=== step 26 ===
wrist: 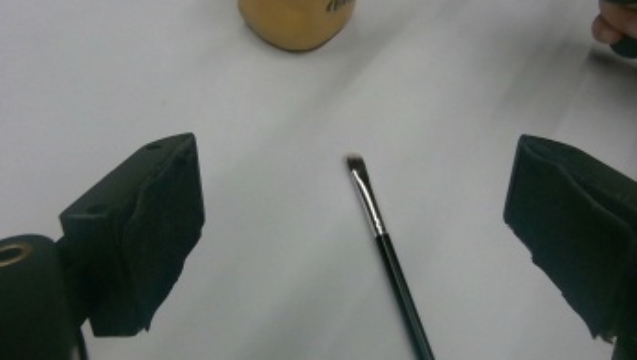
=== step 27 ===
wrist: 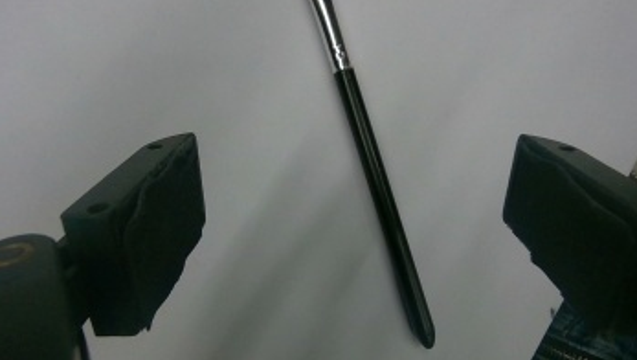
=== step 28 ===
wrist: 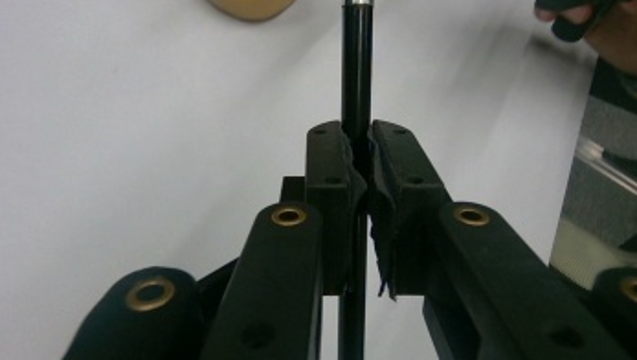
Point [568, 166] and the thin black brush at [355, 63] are 24.2 cm apart.
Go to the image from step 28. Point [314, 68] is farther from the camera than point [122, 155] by 5.8 cm.
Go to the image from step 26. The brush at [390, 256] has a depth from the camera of 19.6 cm.
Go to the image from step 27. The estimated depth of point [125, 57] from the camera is 13.5 cm.
